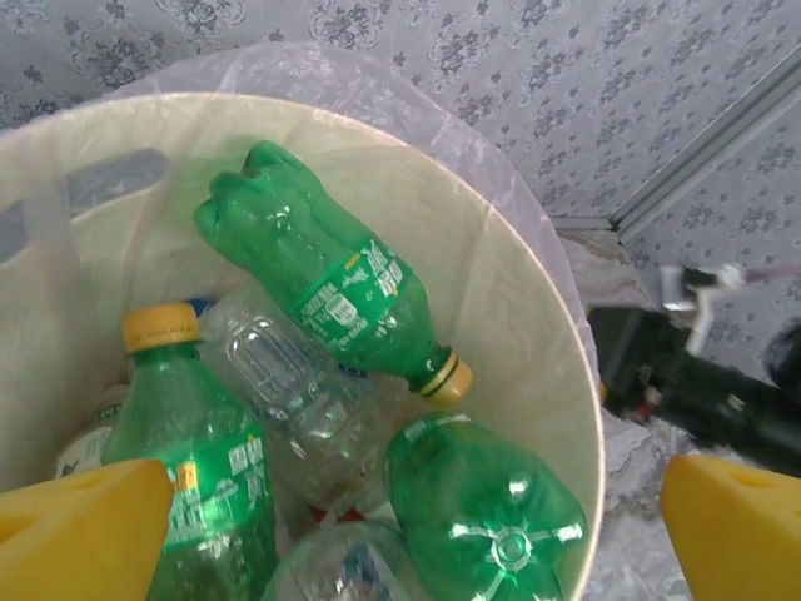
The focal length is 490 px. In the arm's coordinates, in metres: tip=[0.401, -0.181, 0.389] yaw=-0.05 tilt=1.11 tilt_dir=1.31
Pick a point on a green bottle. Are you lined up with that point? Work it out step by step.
Green bottle: pixel (328, 282)
Going straight down, the gripper lands at: (309, 551)
Gap right in the image: about -0.003 m
Gap up in the image: about 0.113 m
Image right, in the arm's axes = (cos(yaw), sin(yaw)) = (cos(-0.05), sin(-0.05)) = (0.999, -0.050)
Image up, in the arm's axes = (-sin(yaw), cos(yaw)) = (0.050, 0.999)
Move = gap right * image right + gap up * image up = -0.003 * (0.999, -0.050) + 0.113 * (0.050, 0.999) = (0.003, 0.113) m
New position = tip + move = (0.401, -0.181) + (0.003, 0.113) = (0.404, -0.068) m
Length of the move = sqrt(0.003^2 + 0.113^2) = 0.113 m
Lined up (within 0.02 m)? 0.113 >= 0.02, so no
